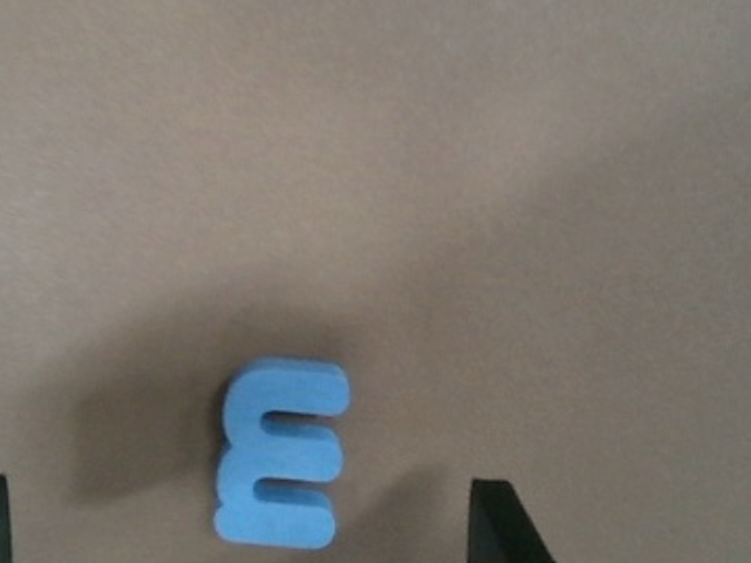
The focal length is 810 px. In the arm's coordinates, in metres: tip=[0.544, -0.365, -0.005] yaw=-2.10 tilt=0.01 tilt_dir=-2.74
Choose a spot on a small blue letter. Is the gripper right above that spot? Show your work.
Small blue letter: pixel (266, 513)
Where the gripper would land: (238, 527)
Error right in the image: about 0.006 m
Error up in the image: about 0.004 m
Image right, in the arm's axes = (cos(yaw), sin(yaw)) = (cos(-2.10), sin(-2.10)) = (-0.505, -0.863)
Image up, in the arm's axes = (-sin(yaw), cos(yaw)) = (0.863, -0.505)
Move = error right * image right + error up * image up = 0.006 * (-0.505, -0.863) + 0.004 * (0.863, -0.505) = (0.000, -0.007) m
Target = tip + move = (0.544, -0.365) + (0.000, -0.007) = (0.544, -0.372) m
Distance to move = sqrt(0.000^2 + (-0.007)^2) = 0.007 m
Lined up (within 0.02 m)? 0.007 < 0.02, so yes
